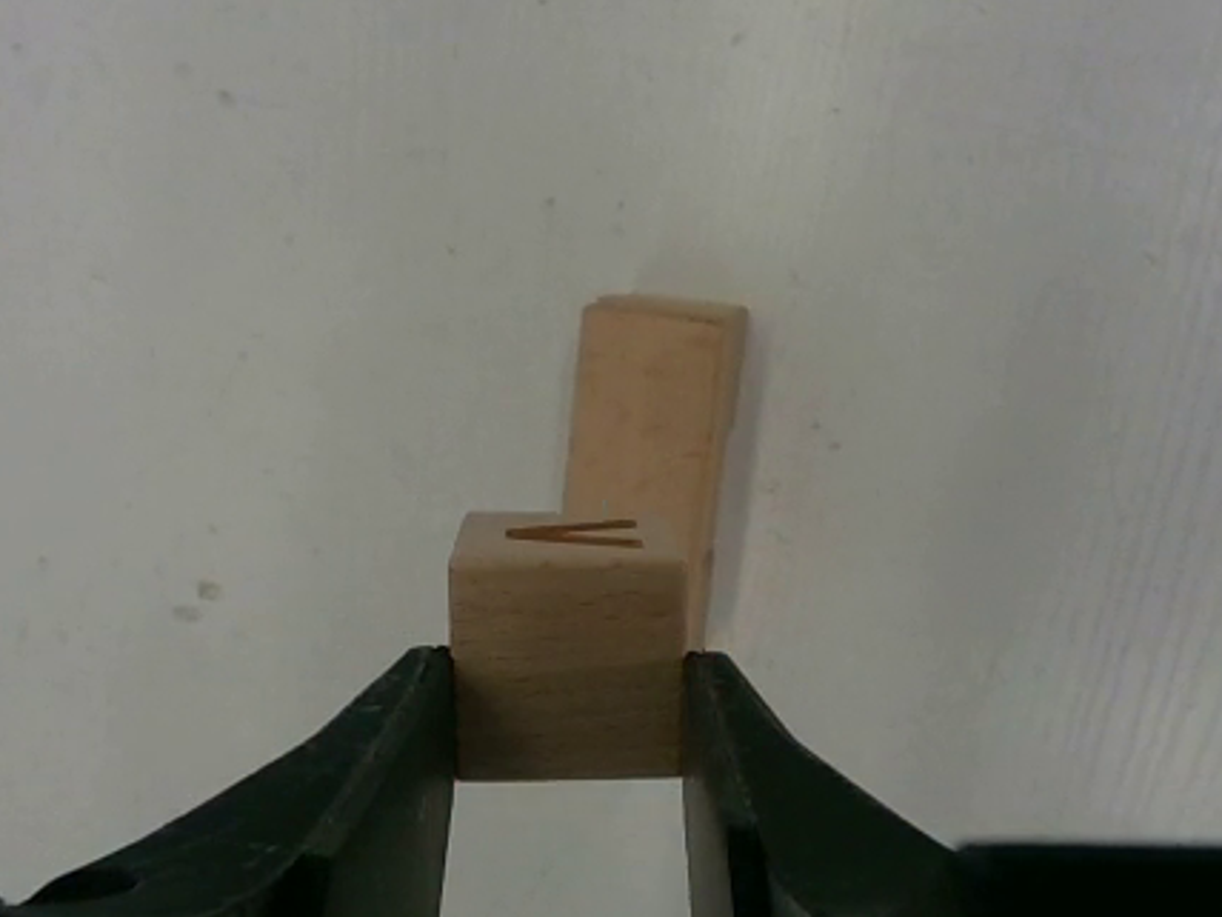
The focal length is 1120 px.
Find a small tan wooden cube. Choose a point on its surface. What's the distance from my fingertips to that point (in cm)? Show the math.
Where the fingertips would meet: at (559, 739), depth: about 14.8 cm
Small tan wooden cube: at (566, 609), depth: about 14.2 cm
Forward = object depth - fingertip depth = 14.2 - 14.8 = -0.6 cm
Right of the fingertips: about 0.1 cm
Down from the fingertips: about -1.7 cm
Straight-line distance = sqrt(forward^2 + right^2 + down^2) = sqrt((-0.6)^2 + 0.1^2 + (-1.7)^2) = 1.8 cm
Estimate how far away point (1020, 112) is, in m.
0.236
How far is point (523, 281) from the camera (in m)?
0.270
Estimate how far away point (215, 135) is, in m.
0.281
